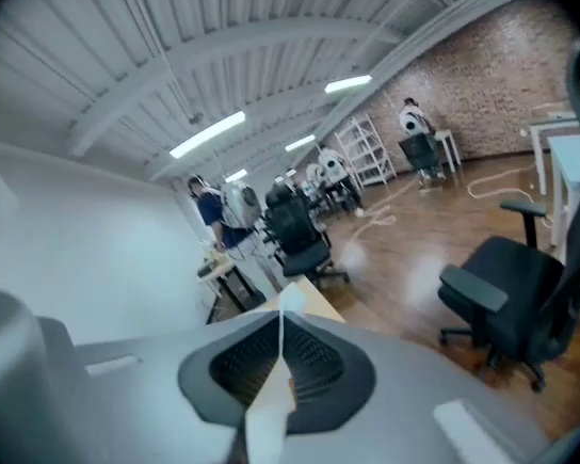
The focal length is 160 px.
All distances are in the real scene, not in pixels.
the point at 206,296 / the point at 152,300 distance	1.52 m
range offset the point at 206,296 behind the point at 149,221	0.75 m
estimated depth of the point at 184,290	2.25 m
the point at 152,300 camera depth	1.44 m
point-to-point distance the point at 149,221–the point at 148,156	1.27 m
